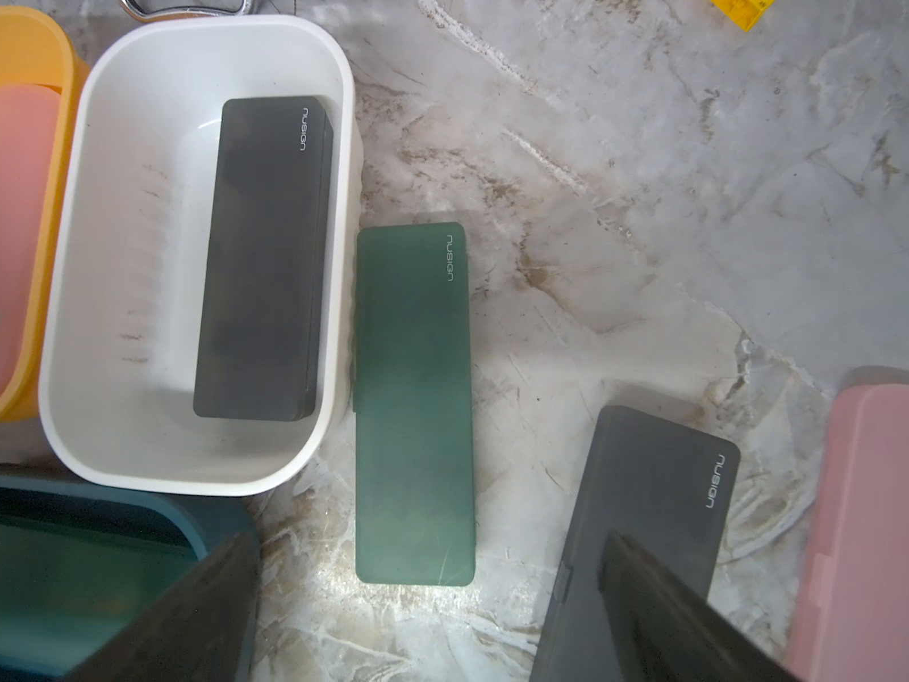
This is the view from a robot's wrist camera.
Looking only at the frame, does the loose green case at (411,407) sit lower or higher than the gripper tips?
Higher

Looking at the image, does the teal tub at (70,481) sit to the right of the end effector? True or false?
False

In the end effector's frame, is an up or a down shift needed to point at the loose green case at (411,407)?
down

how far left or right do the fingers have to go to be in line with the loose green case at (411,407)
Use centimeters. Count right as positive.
-1.3

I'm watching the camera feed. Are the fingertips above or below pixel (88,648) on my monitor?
Above

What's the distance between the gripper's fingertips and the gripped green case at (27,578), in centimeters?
29.0

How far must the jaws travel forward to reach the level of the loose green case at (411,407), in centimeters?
12.2

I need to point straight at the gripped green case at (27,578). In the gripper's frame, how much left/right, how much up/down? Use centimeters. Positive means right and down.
-24.4, 13.5

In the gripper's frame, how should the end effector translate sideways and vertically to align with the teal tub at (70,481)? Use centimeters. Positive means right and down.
-18.9, 6.3

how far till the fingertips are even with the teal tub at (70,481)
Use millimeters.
83

